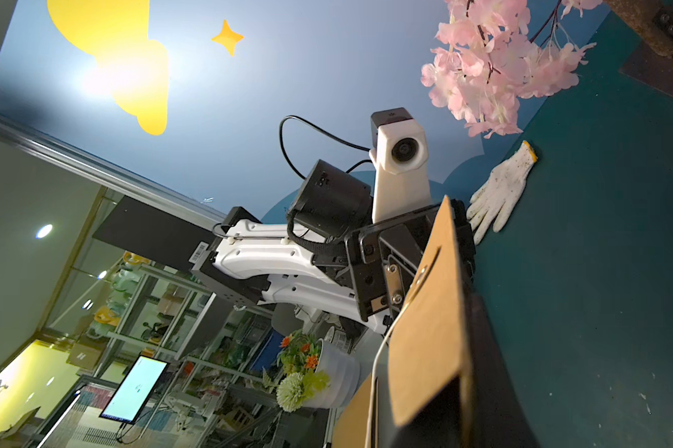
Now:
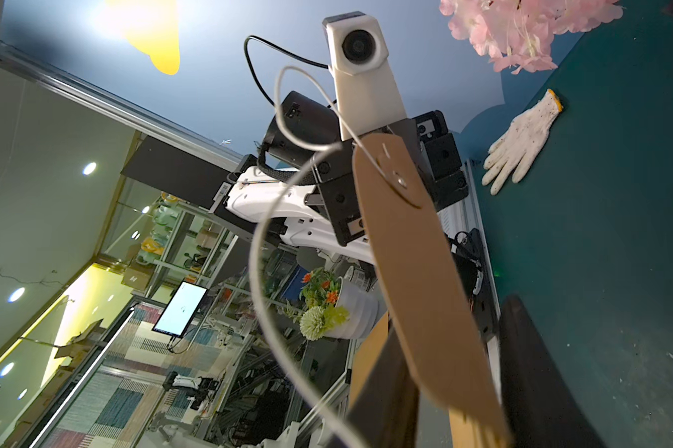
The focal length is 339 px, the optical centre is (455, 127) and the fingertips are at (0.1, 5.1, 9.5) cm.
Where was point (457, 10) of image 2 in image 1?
[436, 83]
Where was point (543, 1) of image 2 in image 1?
[509, 75]
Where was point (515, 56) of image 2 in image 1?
[487, 122]
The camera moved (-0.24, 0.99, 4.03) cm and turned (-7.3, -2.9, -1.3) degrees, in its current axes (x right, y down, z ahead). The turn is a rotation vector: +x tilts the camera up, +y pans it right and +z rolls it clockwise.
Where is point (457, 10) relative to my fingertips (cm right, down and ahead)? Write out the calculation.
Same point in image 1: (436, 83)
Lens distortion: small, but non-square pixels can throw off triangulation
Depth ≈ 30.7 cm
Right of the camera ≈ 0.2 cm
Down from the camera ≈ -9.8 cm
From the fingertips = (right, down, depth) − fingertips = (0.2, -9.8, 30.7) − (0.1, 5.1, 9.5) = (0.1, -14.9, 21.2) cm
Is that point where the fingertips would close? no
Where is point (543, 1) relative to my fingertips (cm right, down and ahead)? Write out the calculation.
Same point in image 1: (509, 75)
Lens distortion: small, but non-square pixels can throw off triangulation
Depth ≈ 28.3 cm
Right of the camera ≈ 7.4 cm
Down from the camera ≈ -9.7 cm
From the fingertips = (right, down, depth) − fingertips = (7.4, -9.7, 28.3) − (0.1, 5.1, 9.5) = (7.3, -14.8, 18.8) cm
Is that point where the fingertips would close? no
